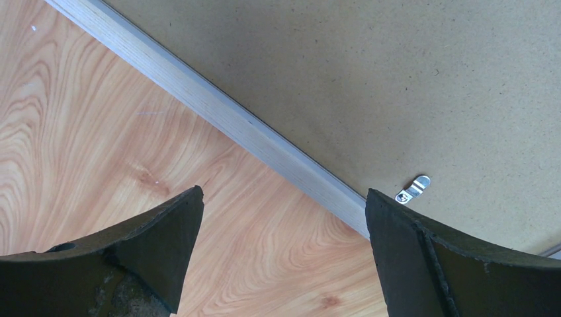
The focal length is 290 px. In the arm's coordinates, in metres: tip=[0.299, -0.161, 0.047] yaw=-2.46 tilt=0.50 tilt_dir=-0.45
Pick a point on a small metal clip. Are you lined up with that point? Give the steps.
Small metal clip: pixel (407, 194)
Going straight down, the gripper lands at: (289, 180)
Error right in the picture ≈ 0.067 m
Error up in the picture ≈ -0.007 m
Picture right, in the arm's axes = (cos(yaw), sin(yaw)) = (cos(-2.46), sin(-2.46)) = (-0.777, -0.630)
Picture up, in the arm's axes = (-sin(yaw), cos(yaw)) = (0.630, -0.777)
Move = error right * picture right + error up * picture up = 0.067 * (-0.777, -0.630) + (-0.007) * (0.630, -0.777) = (-0.056, -0.037) m
Target = tip + move = (0.299, -0.161) + (-0.056, -0.037) = (0.243, -0.198) m
Length of the move = sqrt((-0.056)^2 + (-0.037)^2) = 0.067 m
Lined up (within 0.02 m)? 0.067 >= 0.02, so no
